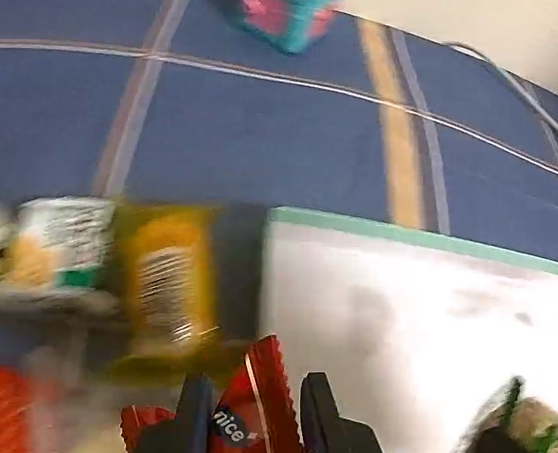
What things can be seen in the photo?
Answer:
There is a red packet at the gripper, a yellow packet, a white, green and yellow package, a white tray with a green rim, and a few partly visible items on a blue surface with lines.
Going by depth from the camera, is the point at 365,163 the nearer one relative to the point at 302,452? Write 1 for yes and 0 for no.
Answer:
0
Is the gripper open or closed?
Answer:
The gripper is partly open, with its dark fingers apart around a red packet.
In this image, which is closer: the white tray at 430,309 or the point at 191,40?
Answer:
The white tray at 430,309 is closer.
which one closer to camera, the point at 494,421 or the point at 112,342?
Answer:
The point at 494,421, it seems.
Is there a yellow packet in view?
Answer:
Yes, there is a yellow packet in view.
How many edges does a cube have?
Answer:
A cube has twelve edges.
